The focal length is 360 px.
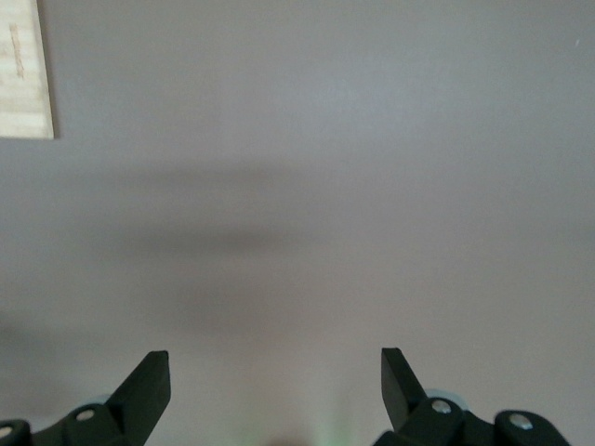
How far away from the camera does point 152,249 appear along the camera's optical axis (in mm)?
593

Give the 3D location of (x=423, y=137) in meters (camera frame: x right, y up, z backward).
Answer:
(0.187, 0.131, -0.542)

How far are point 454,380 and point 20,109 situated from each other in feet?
2.757

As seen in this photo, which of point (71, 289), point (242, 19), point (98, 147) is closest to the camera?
point (242, 19)

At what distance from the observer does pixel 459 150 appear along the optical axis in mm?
546

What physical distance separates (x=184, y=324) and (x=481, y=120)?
22.99 inches

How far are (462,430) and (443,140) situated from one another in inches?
20.18

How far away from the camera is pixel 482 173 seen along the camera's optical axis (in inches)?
21.82

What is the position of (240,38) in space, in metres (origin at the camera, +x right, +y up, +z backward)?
(-0.085, 0.267, -0.512)

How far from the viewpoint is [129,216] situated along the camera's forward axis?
57.9 cm

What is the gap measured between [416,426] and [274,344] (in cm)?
56.2

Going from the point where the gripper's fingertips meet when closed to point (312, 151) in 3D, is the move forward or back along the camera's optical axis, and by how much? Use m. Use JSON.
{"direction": "forward", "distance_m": 0.386}

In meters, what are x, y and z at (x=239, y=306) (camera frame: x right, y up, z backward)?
(-0.103, -0.140, -0.615)

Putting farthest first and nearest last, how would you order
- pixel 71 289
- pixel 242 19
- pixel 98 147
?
1. pixel 71 289
2. pixel 98 147
3. pixel 242 19

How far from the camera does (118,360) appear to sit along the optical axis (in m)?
0.645

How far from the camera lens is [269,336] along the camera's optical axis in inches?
24.77

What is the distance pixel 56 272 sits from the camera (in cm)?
60.5

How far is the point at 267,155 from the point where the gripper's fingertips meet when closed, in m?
0.424

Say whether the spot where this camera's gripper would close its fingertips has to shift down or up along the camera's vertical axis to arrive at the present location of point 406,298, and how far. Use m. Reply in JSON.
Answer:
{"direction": "down", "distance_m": 0.066}

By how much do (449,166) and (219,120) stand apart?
0.358 meters

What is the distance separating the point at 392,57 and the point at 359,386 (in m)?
0.555

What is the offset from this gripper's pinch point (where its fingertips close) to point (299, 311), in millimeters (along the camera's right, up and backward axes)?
(11, -90, -452)

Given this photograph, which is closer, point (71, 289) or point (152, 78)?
point (152, 78)

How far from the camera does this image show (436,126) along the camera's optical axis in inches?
21.19

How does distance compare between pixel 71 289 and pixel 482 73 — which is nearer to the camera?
pixel 482 73

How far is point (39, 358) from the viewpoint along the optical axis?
647mm

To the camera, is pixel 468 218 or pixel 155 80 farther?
pixel 468 218
